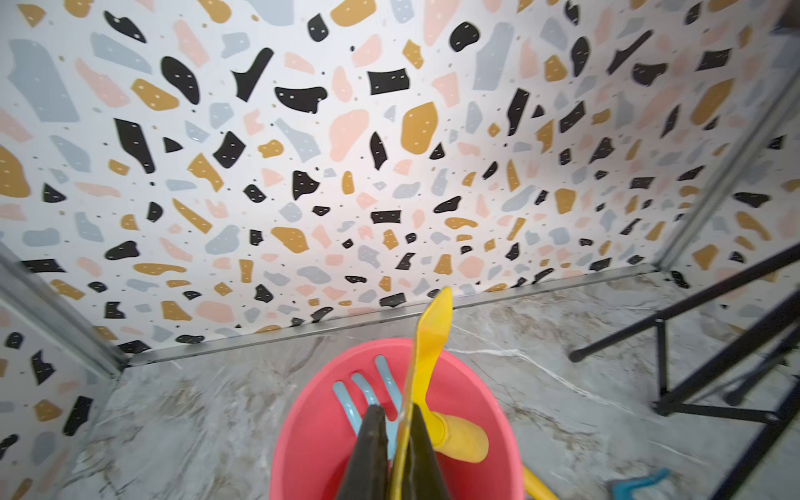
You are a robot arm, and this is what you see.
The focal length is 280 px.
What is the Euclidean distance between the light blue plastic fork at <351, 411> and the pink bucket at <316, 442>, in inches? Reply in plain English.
Roughly 1.7 in.
